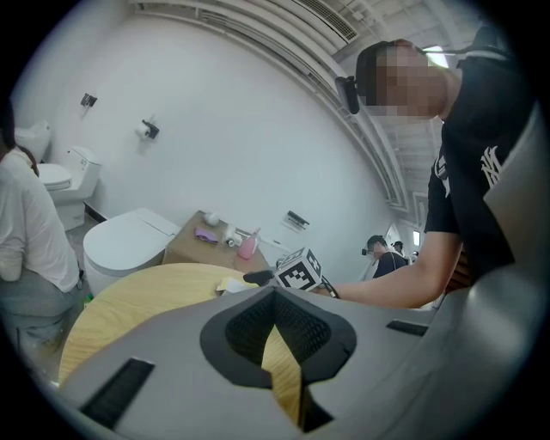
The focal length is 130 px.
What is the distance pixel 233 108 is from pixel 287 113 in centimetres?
56.1

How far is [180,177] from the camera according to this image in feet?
3.12

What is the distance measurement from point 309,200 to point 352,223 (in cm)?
103.2

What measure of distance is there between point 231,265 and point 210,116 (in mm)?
1247

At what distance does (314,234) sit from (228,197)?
1.17m

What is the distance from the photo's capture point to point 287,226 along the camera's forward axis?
1.49 meters

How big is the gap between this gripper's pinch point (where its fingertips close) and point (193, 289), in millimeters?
250

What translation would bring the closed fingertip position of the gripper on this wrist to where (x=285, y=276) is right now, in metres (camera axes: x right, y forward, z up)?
(0.013, 0.117, -0.047)

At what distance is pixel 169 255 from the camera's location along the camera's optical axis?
40.4 centimetres

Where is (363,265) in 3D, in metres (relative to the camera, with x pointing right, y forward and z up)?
(2.079, 2.581, -1.037)

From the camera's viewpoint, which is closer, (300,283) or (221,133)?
(300,283)

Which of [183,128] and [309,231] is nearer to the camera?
[183,128]

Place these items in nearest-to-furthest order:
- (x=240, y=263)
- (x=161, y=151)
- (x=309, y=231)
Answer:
(x=240, y=263) < (x=161, y=151) < (x=309, y=231)

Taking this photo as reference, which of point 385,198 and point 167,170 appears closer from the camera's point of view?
point 167,170

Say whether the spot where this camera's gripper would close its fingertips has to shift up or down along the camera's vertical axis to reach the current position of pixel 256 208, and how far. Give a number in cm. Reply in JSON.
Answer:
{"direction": "up", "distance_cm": 18.5}

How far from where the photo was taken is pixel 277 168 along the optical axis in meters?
1.27

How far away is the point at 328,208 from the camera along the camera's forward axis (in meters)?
1.67

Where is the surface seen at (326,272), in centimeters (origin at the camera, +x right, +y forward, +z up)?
(86.7, 200.8, -86.3)

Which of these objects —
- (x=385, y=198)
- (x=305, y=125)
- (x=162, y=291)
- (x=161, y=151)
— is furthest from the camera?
(x=385, y=198)

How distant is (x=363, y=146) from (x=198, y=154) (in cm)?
206.0

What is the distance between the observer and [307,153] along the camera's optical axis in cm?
134.6

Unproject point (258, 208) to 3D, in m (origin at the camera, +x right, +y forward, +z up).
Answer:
(-0.164, 1.302, 0.132)

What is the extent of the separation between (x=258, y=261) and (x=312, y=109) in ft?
5.67

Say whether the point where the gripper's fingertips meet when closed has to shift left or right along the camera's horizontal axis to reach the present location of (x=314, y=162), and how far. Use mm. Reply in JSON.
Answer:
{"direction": "right", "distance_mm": 470}

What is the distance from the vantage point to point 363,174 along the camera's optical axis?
1.80 m

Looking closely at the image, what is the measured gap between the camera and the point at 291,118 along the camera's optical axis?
1.17m

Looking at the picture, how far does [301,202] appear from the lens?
1.48 meters
